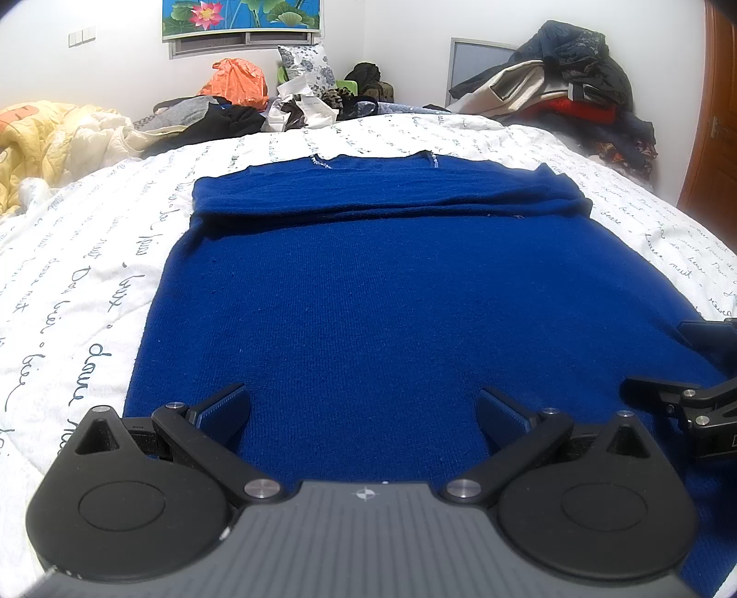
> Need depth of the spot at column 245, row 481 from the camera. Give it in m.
~0.06 meters.
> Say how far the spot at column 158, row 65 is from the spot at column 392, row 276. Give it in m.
~2.29 meters.
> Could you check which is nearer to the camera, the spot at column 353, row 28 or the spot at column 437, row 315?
The spot at column 437, row 315.
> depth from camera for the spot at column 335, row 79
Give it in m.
~2.40 meters.
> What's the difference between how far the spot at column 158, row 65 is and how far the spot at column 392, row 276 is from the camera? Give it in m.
~1.20 meters.
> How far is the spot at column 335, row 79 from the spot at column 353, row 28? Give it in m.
~0.55 meters.
